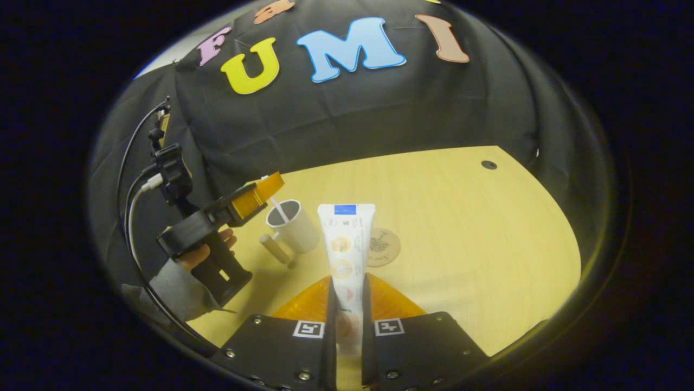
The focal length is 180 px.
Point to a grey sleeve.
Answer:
[184,283]

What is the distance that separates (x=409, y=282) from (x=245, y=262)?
1.225 feet

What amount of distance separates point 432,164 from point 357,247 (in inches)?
19.75

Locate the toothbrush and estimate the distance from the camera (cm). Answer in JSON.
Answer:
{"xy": [280, 210], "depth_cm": 33.0}

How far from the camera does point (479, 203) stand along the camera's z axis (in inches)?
12.68

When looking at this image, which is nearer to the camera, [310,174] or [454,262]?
[454,262]

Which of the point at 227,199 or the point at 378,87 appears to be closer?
the point at 227,199

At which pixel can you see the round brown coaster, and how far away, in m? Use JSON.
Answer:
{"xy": [383, 246], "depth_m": 0.317}

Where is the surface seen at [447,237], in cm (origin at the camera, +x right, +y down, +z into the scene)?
(19.1, 8.1, 28.9)

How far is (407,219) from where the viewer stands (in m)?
0.359

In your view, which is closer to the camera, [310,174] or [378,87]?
[378,87]

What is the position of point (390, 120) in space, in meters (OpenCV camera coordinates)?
(0.156, -0.337, 0.571)

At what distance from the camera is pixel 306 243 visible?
1.095 feet

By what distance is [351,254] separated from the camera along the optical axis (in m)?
0.113

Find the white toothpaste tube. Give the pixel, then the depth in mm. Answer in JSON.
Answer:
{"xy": [347, 238], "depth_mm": 111}

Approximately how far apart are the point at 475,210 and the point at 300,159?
0.715 m

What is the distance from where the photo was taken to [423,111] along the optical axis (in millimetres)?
512

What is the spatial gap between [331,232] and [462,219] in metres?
0.322

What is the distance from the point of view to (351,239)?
0.111 metres

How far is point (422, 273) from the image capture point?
0.814 feet

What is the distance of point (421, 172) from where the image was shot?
0.482m

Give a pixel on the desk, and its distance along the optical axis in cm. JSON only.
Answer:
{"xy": [476, 228], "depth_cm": 27.8}
